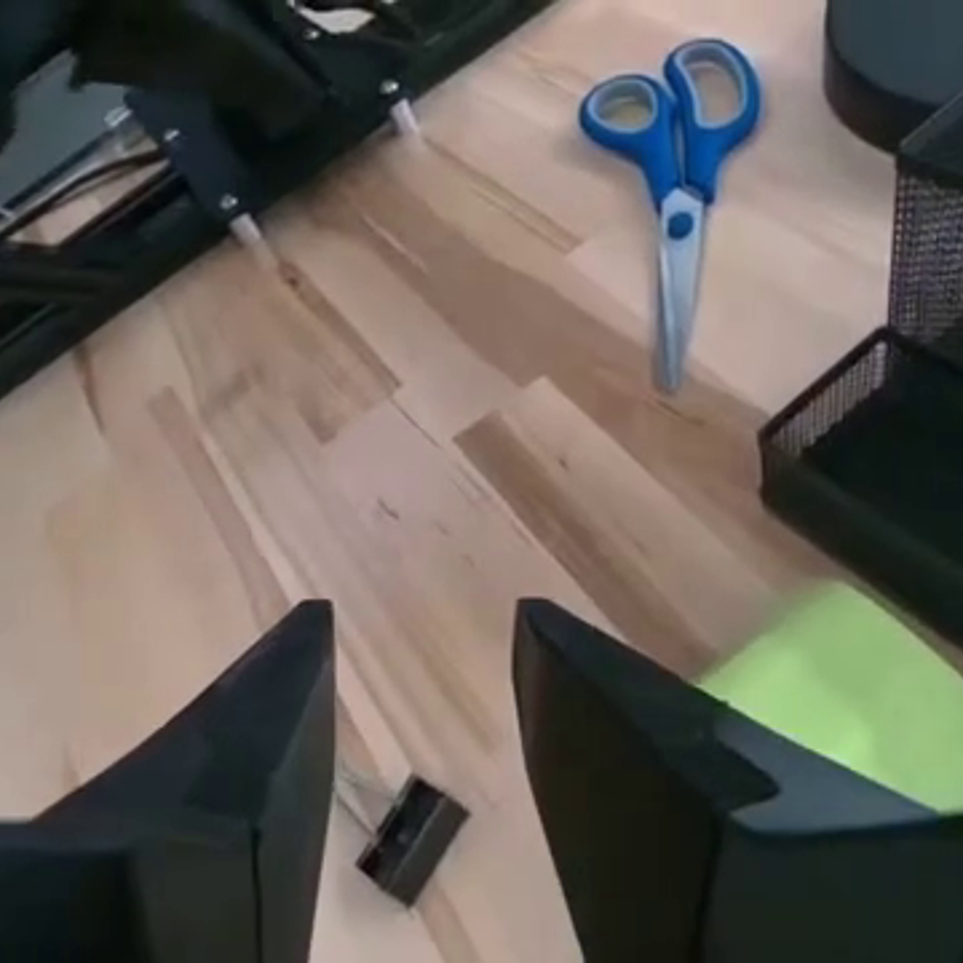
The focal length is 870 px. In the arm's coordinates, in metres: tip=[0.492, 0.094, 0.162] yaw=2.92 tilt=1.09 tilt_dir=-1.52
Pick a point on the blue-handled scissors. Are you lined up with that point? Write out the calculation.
Blue-handled scissors: at (648, 121)
Spot straight below the gripper: (683, 909)
Gap right in the image ≈ 0.059 m (as if seen from straight overhead; perspective puts the point's pixel left of the landing spot)
Gap up in the image ≈ 0.327 m
Image right, in the arm's axes = (cos(yaw), sin(yaw)) = (cos(2.92), sin(2.92)) = (-0.976, 0.220)
Image up, in the arm's axes = (-sin(yaw), cos(yaw)) = (-0.220, -0.976)
Move = gap right × image right + gap up × image up = 0.059 × (-0.976, 0.220) + 0.327 × (-0.220, -0.976) = (-0.130, -0.306) m
New position = tip + move = (0.492, 0.094) + (-0.130, -0.306) = (0.362, -0.212) m
Length of the move = √((-0.130)² + (-0.306)²) = 0.332 m
Lined up (within 0.02 m)? 0.332 ≥ 0.02, so no
